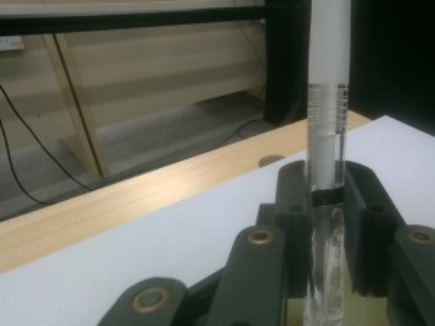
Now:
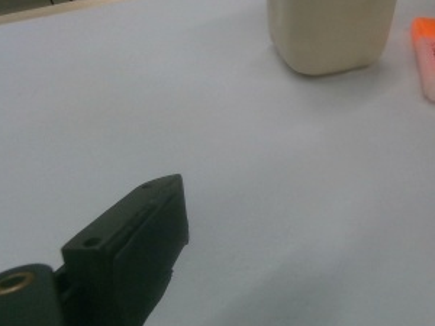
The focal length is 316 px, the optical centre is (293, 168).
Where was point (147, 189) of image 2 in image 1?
on the gripper
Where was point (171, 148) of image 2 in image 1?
out of view
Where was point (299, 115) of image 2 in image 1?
out of view
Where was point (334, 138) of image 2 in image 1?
out of view
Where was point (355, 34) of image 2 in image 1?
out of view
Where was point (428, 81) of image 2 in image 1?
out of view
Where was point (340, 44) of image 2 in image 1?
out of view
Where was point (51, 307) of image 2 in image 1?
on the gripper
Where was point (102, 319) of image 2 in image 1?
on the gripper
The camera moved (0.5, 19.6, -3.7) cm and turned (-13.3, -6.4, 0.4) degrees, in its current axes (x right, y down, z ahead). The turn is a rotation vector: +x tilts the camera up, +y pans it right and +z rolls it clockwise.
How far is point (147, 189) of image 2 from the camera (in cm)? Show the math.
In image 1: it moves with the camera, so can't triangulate
Estimated depth ~ 8.6 cm
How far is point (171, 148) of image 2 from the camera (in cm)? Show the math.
In image 1: out of view, so can't triangulate
Estimated depth ~ 19.4 cm
